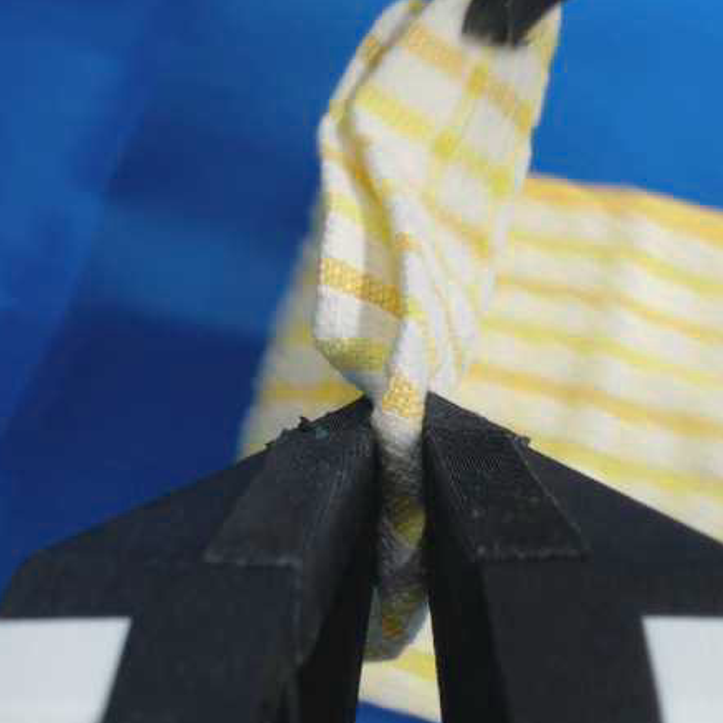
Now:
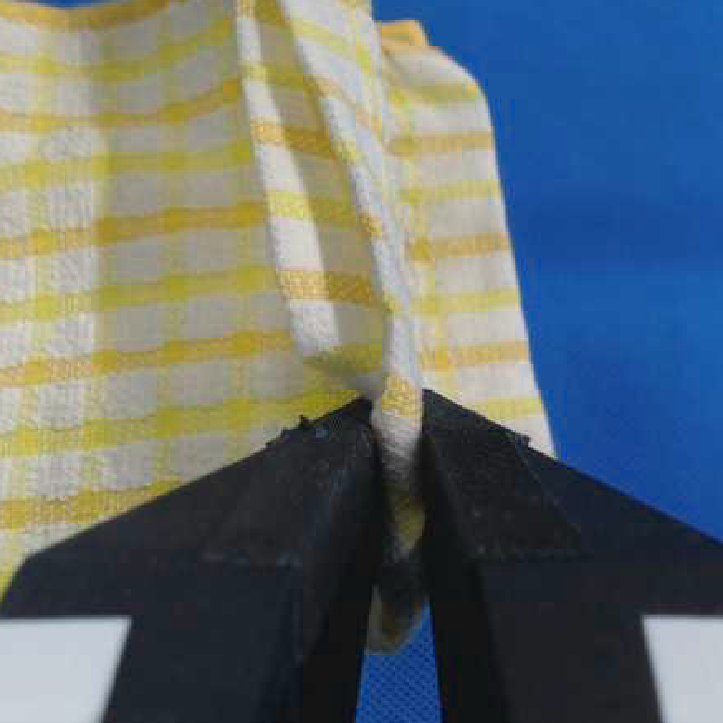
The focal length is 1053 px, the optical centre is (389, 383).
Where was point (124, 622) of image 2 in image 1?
on the gripper
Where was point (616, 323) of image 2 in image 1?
out of view
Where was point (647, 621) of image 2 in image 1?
on the gripper
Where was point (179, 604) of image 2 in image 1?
on the gripper
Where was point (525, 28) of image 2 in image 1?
out of view
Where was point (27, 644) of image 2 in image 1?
on the gripper
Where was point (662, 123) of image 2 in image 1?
out of view
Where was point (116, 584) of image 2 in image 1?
on the gripper
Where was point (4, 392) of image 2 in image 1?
out of view
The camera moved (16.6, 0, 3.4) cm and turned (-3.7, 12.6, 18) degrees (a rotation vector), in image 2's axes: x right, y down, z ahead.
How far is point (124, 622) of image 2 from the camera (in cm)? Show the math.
In image 1: it moves with the camera, so can't triangulate
Depth ≈ 8.7 cm
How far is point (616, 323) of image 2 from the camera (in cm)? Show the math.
In image 1: out of view, so can't triangulate
Depth ≈ 23.1 cm
